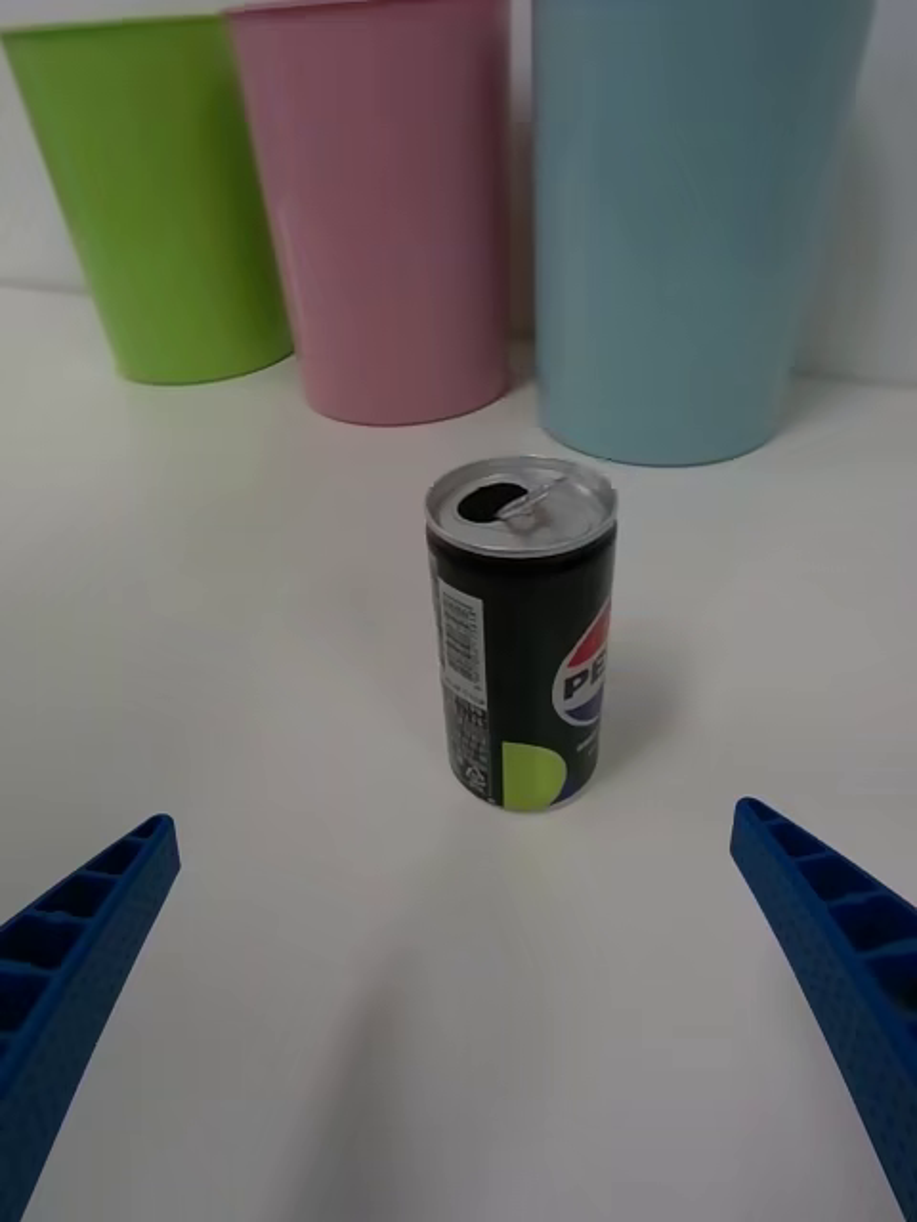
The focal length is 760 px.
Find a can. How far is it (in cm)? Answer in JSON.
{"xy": [520, 575], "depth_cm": 18.7}
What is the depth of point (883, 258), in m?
0.460
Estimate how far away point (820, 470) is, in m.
0.413
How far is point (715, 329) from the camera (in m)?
0.378
